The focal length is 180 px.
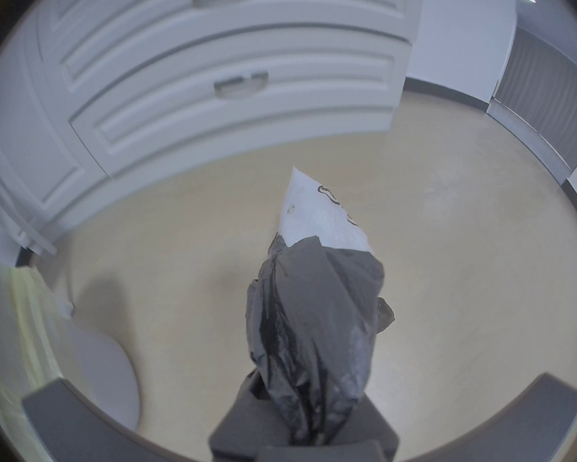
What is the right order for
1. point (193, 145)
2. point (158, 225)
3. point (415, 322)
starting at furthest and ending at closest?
point (193, 145) > point (158, 225) > point (415, 322)

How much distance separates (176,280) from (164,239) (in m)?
0.099

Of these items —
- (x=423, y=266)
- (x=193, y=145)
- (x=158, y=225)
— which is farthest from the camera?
(x=193, y=145)

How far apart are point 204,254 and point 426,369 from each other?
36.2 cm

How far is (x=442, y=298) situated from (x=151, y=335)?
0.440 meters

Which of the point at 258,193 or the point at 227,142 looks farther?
the point at 227,142

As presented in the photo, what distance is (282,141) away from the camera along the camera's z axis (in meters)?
0.430

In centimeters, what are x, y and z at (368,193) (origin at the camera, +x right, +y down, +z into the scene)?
(15.2, -7.3, 31.2)

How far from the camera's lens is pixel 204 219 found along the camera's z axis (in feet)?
1.026

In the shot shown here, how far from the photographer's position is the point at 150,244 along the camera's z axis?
0.976 ft

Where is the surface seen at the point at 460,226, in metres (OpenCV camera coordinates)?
(0.334, -0.013, 0.252)

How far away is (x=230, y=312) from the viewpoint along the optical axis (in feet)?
0.711

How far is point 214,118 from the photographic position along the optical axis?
334 mm

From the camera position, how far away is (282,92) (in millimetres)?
321

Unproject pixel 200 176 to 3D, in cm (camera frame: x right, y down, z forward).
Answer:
(-20.9, -13.0, 39.0)

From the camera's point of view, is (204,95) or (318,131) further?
(318,131)

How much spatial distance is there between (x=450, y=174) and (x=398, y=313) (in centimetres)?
40.2

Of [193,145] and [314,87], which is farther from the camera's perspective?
[193,145]

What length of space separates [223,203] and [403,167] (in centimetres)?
40.5

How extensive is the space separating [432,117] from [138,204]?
1.137 metres

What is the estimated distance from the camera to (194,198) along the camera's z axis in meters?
0.350

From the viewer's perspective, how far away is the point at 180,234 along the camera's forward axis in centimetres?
30.0

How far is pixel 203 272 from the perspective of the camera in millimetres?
254
